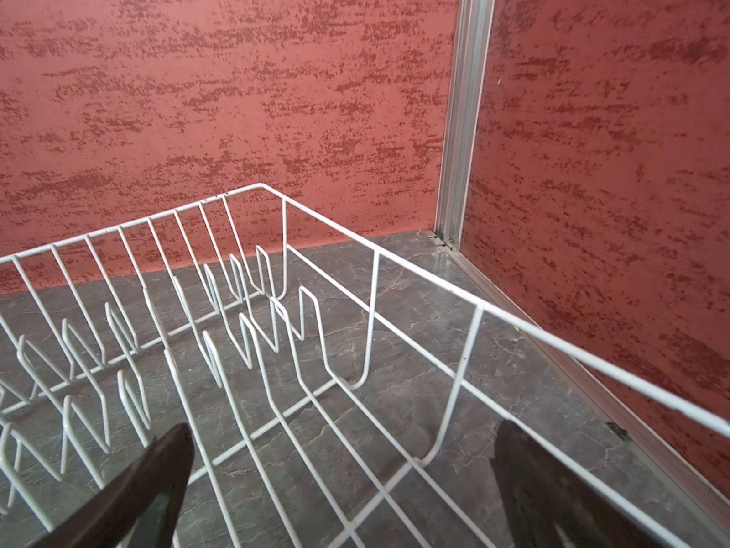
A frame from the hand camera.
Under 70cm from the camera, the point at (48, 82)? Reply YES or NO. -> YES
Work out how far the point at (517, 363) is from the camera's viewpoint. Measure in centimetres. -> Around 29.0cm.
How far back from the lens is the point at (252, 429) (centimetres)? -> 23.5cm from the camera.
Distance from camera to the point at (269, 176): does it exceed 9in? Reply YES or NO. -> YES
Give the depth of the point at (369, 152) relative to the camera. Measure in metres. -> Looks like 0.460m.
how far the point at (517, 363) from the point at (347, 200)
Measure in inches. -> I'd say 12.4in.
